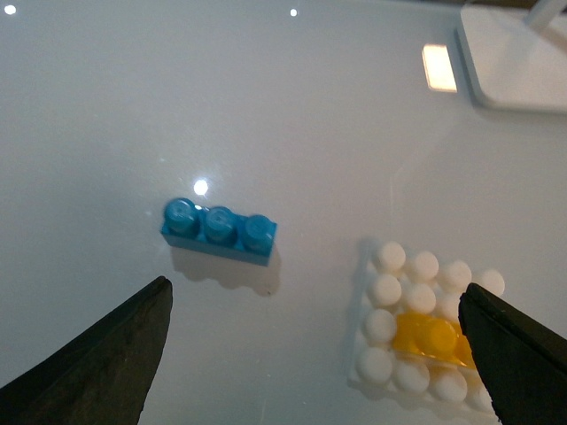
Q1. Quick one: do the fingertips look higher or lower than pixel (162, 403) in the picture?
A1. Higher.

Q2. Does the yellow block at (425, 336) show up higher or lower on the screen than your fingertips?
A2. Lower.

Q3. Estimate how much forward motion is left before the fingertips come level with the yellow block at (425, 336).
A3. 0.108 m.

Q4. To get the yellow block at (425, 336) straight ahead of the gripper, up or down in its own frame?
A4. Down.

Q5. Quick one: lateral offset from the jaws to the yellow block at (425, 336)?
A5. 0.100 m to the right.

